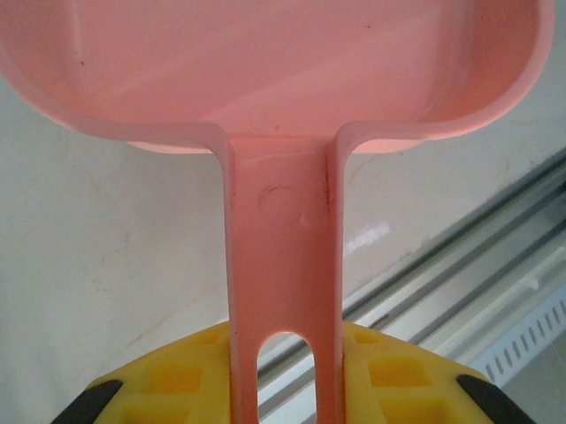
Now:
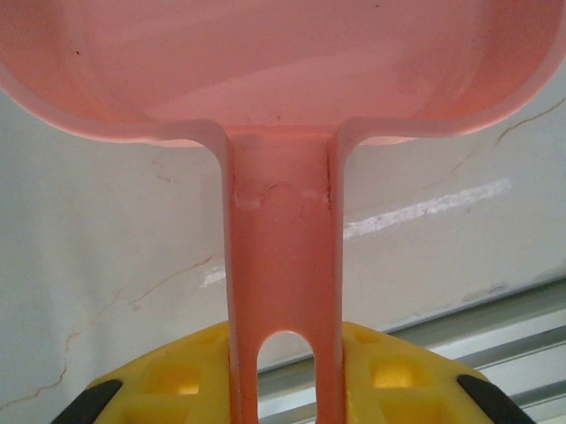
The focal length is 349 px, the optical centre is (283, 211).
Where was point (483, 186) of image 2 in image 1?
hidden
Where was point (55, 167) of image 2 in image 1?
[22, 300]
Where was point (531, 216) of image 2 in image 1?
hidden
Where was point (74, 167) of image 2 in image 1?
[37, 297]
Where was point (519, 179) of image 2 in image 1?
hidden
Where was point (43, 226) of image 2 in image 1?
[14, 344]
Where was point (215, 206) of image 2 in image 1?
[139, 300]
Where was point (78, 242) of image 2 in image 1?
[42, 349]
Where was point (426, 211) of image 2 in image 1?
hidden
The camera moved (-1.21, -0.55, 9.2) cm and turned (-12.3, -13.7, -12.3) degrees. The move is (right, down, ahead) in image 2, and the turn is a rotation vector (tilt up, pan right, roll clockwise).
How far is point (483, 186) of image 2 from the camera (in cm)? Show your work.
Match in image 1: hidden, so can't triangulate
Estimated depth ≈ 13.4 cm
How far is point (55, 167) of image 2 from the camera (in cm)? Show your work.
Match in image 1: (22, 300)
Lens distortion: small
With the camera's turn undone = (22, 300) rotated by (12.3, 13.7, 12.3) degrees = (133, 176)
Parallax in x = 133 - 55 = 78 px
Pixels from centre = 133 - 283 = -150 px
Depth = (focal length · move right - pixels from centre · move ahead) / parallax = (349 · (-1.21) - (-150) · 9.2) / 78 = (-422.29 - (-1380)) / 78 = 957.71 / 78 = 12.3 cm
